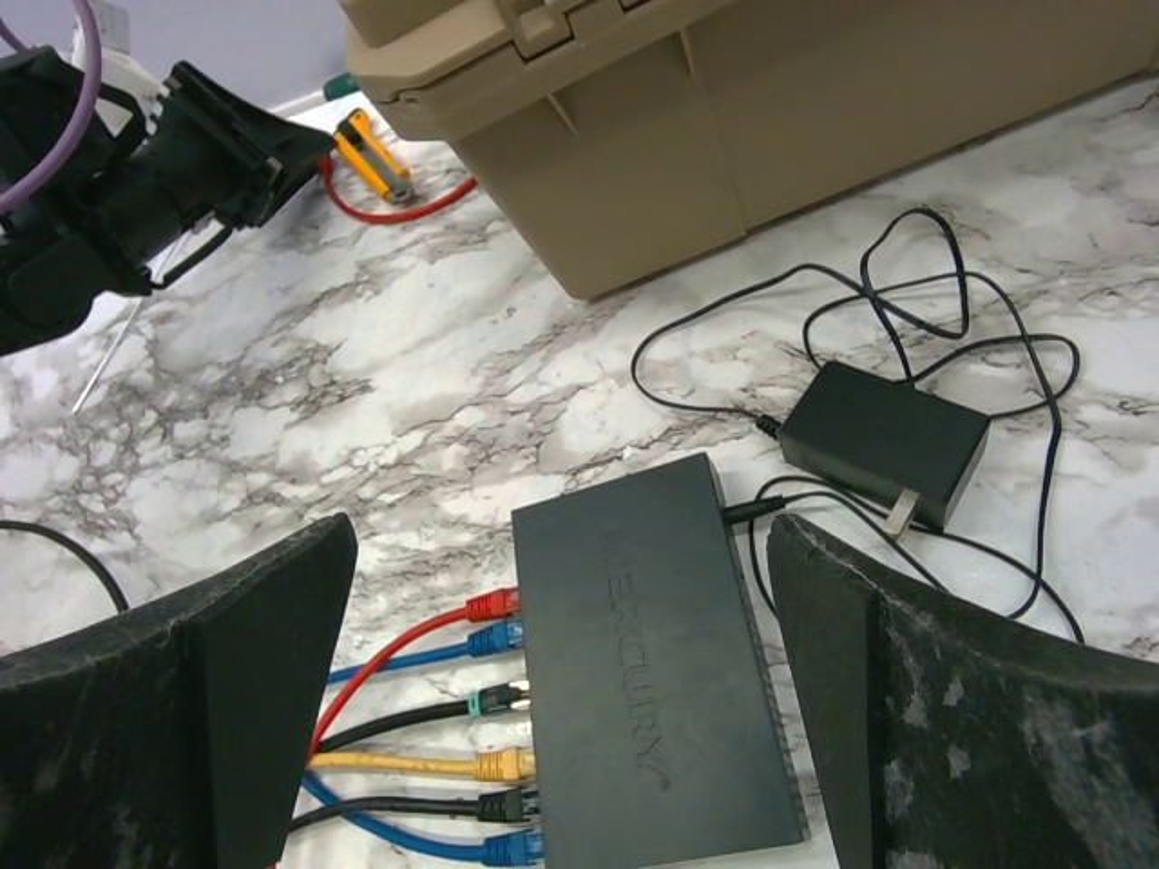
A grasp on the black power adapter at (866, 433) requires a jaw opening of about 50 millimeters.
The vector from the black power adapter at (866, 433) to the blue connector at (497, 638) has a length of 188 millimeters.
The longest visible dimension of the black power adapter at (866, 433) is 72 millimeters.
